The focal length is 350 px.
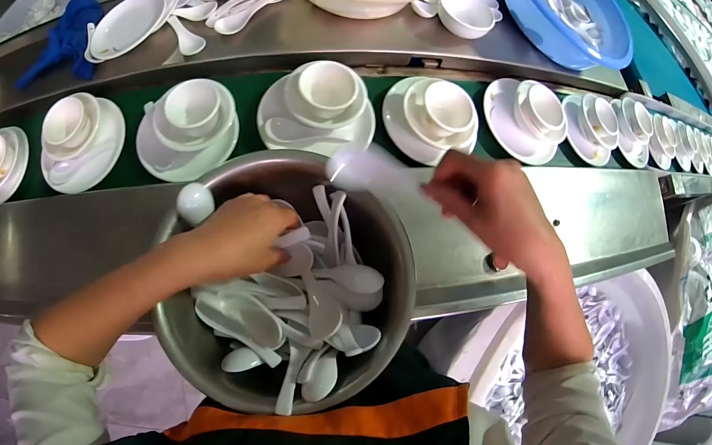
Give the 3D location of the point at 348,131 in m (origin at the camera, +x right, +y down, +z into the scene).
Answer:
(-0.008, -0.127, 0.486)

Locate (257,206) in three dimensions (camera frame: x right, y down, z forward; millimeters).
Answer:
(-88, -15, 308)

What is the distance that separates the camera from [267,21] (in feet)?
1.636

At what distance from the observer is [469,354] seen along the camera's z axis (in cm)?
77.3

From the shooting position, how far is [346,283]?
0.340 m

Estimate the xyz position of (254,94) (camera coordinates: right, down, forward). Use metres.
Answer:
(-0.153, -0.200, 0.506)

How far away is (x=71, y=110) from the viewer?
0.388m

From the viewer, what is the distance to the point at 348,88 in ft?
1.531

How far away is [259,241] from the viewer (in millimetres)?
291

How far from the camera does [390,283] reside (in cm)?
34.4

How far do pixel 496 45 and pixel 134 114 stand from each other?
0.643 m

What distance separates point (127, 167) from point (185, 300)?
234 millimetres

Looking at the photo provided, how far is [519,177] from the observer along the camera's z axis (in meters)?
0.244

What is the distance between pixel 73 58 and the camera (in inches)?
15.96

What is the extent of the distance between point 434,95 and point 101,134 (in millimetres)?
498

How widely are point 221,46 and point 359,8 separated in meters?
0.219

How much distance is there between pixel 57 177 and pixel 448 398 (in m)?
0.588
